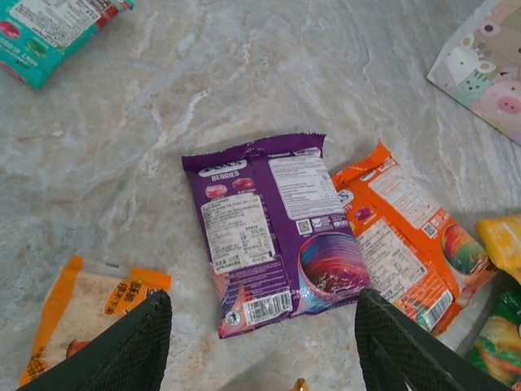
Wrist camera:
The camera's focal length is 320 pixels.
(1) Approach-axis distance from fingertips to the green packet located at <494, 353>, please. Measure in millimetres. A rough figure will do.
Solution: 109
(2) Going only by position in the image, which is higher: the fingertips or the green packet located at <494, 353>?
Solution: the fingertips
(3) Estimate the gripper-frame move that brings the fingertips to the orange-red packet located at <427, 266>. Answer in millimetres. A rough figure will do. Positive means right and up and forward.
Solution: (144, -107, 147)
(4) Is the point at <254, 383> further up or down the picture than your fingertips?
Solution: down
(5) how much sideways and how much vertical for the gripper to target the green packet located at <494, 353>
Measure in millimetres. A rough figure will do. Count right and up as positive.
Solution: (199, -170)
